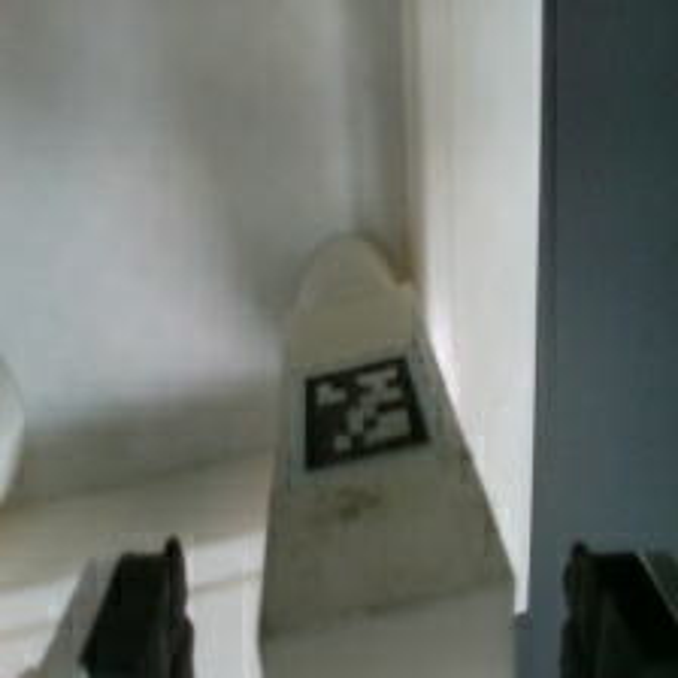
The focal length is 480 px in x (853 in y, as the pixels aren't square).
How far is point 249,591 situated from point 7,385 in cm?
7.7

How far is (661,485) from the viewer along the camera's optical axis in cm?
16.8

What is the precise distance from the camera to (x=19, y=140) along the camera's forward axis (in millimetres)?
127

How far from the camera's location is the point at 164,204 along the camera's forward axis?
132 millimetres

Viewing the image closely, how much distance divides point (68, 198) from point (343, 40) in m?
0.078

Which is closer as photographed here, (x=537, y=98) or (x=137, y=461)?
(x=537, y=98)

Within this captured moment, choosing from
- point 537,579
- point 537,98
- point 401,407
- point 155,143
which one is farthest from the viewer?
point 537,579

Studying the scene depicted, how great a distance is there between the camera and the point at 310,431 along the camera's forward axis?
8.3cm

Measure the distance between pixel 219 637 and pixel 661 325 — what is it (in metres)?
0.147

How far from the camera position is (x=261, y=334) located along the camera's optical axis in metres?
0.142

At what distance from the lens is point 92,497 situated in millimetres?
146

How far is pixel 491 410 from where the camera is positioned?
123 millimetres

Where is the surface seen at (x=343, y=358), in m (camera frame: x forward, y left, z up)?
(0.098, 0.000, -0.003)

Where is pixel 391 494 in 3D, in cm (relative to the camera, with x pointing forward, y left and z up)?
(7.0, -0.7, -1.3)

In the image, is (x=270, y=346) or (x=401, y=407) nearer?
(x=401, y=407)

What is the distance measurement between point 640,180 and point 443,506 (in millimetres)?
115

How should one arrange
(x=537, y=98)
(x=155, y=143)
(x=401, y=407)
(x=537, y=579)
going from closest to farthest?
(x=401, y=407)
(x=537, y=98)
(x=155, y=143)
(x=537, y=579)

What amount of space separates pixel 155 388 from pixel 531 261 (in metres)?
0.106

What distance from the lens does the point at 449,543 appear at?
6.2cm

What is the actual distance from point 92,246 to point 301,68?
0.064 metres

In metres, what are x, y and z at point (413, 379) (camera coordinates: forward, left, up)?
(0.089, -0.013, -0.005)

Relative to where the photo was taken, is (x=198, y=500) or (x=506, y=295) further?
(x=198, y=500)

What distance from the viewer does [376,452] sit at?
0.077 metres
